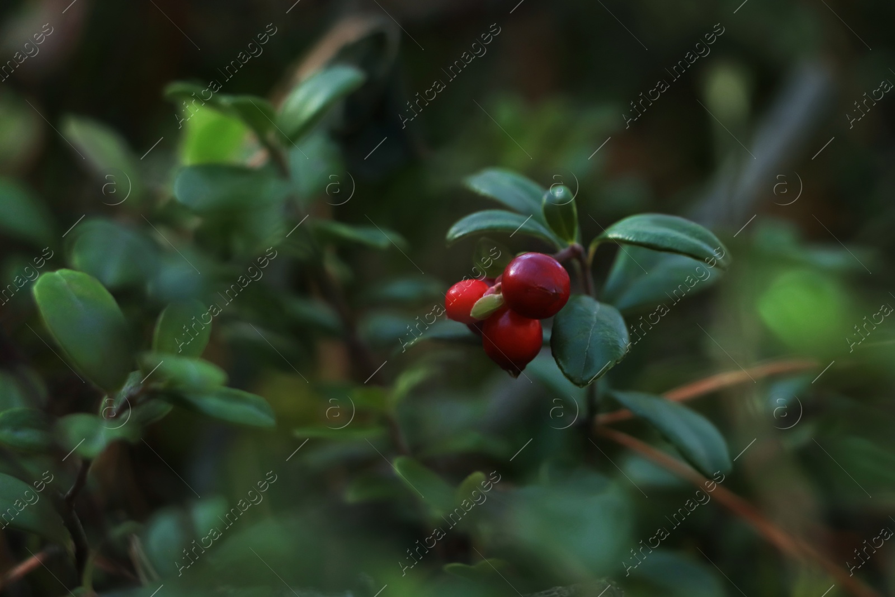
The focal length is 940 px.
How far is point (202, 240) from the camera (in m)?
0.170
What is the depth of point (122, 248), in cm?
15.3
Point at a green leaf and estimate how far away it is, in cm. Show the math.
Position in the image: (667, 237)
Opposite edges: (609, 226), (726, 248)
Span in the image = sqrt((726 - 609)^2 + (248 - 226)^2) = 119 px
Physical span ≈ 1.5 cm
Depth = focal length * physical span / span in the image = 940 * 1.5 / 119 = 11.8 cm
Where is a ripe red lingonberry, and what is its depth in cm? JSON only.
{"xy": [535, 286], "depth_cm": 10.9}
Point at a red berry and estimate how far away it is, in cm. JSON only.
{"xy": [511, 340], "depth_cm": 11.2}
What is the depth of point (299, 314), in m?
0.169
